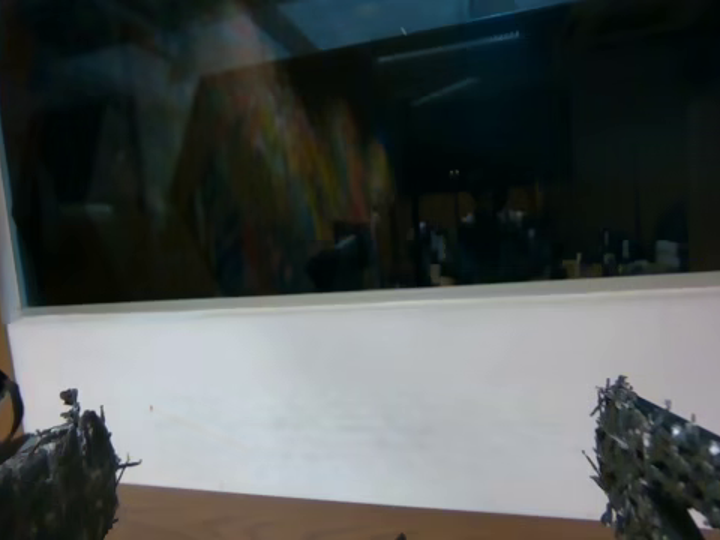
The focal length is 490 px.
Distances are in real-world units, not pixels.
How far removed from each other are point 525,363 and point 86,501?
0.77 m

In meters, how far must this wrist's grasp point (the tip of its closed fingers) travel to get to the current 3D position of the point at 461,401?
0.76

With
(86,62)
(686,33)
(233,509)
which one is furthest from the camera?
(86,62)

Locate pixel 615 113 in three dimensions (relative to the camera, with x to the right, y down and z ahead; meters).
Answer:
(0.409, -0.251, 0.787)

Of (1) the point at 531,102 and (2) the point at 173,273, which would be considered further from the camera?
(2) the point at 173,273

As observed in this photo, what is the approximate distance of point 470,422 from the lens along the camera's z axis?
811mm

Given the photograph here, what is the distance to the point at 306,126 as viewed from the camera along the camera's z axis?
0.91 meters

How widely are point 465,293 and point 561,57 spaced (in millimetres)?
414

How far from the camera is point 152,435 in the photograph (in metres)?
0.98

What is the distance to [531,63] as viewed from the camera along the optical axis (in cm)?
81.0

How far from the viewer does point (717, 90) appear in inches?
29.53

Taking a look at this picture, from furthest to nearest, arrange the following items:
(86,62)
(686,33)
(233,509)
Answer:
(86,62), (233,509), (686,33)

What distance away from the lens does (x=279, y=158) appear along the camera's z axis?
0.93 metres

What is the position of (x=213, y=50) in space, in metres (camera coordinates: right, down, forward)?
(-0.287, -0.431, 0.938)

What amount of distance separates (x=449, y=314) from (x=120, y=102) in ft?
2.63

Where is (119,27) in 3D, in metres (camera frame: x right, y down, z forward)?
(-0.500, -0.503, 0.982)

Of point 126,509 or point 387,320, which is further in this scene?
point 126,509

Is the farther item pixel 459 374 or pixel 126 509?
pixel 126 509

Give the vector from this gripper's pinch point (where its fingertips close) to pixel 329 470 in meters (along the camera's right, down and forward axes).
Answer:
(-0.053, 0.332, 0.793)

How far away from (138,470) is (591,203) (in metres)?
1.01

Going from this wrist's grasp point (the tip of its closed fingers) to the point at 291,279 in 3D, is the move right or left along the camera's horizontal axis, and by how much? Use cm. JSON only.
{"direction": "left", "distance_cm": 13.0}

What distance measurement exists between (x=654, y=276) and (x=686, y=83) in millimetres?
303

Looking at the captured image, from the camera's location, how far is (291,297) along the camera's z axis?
0.91 meters

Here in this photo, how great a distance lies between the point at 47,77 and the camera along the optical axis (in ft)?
3.41

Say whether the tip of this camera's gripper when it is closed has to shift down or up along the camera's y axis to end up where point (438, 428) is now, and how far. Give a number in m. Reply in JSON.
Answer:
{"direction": "down", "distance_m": 0.232}

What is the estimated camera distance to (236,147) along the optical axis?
0.95m

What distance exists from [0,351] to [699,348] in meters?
1.32
